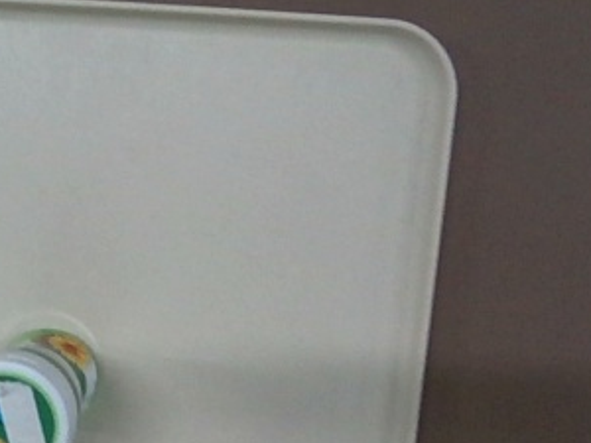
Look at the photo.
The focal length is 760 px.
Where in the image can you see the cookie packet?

No cookie packet in view, so I can't say.

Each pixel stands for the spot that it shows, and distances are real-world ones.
Please determine how far apart point (140, 282) and point (77, 178) are.

6.1 cm.

What distance separates the tray at (42, 160) from the camera?

37.0 cm.

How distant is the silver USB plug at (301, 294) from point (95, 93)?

I don't see any silver USB plug in this image.

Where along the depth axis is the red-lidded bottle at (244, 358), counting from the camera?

There isn't a red-lidded bottle in this view.

